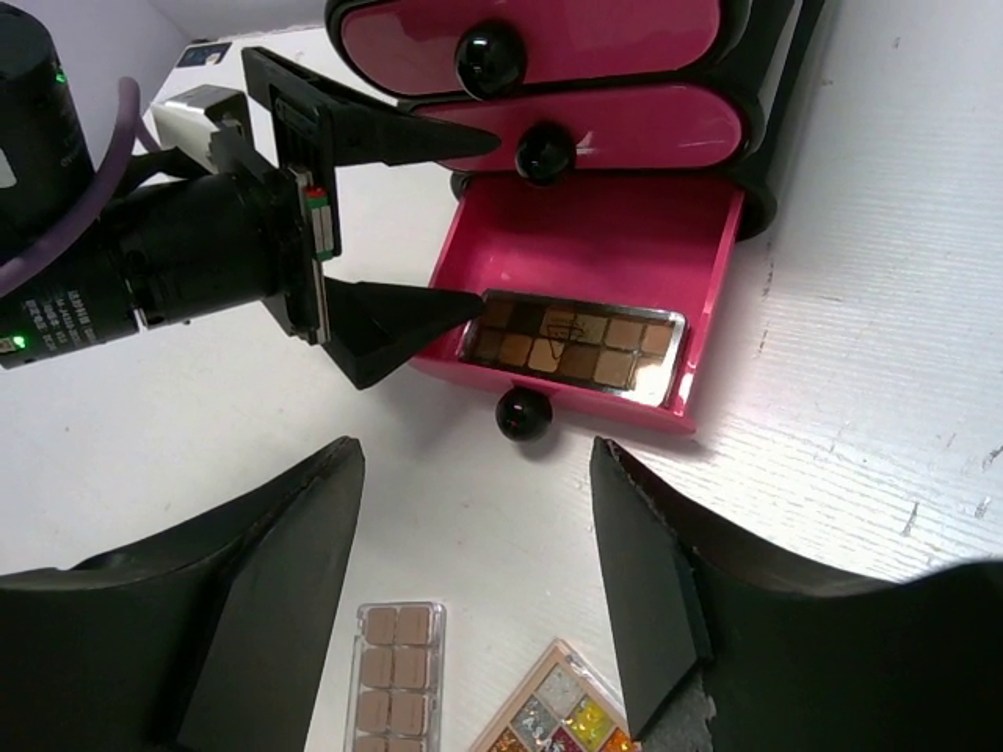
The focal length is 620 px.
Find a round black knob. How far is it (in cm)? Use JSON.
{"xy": [489, 50], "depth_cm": 24.5}
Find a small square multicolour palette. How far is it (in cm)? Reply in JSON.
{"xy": [561, 712], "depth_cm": 28.3}
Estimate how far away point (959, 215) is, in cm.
28.9
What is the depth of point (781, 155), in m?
0.31
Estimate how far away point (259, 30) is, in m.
0.74
